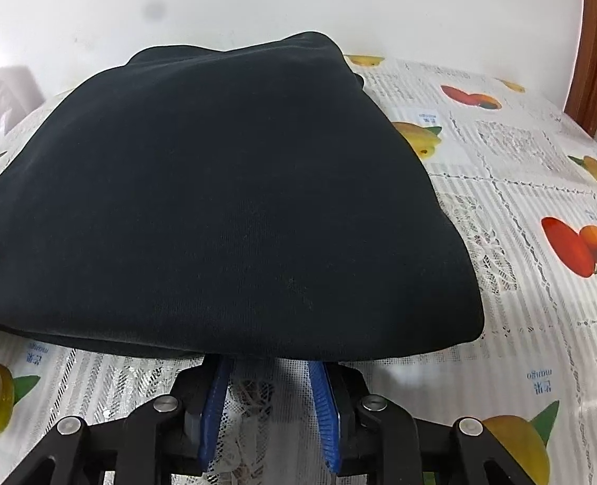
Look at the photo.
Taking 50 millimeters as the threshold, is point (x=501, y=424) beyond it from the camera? yes
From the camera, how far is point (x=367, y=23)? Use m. 0.383 meters
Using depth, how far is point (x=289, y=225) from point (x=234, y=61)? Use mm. 139 millimeters
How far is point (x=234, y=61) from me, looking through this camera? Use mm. 182 millimeters
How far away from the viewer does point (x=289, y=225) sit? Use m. 0.105 meters
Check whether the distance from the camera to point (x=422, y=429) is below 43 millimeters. no
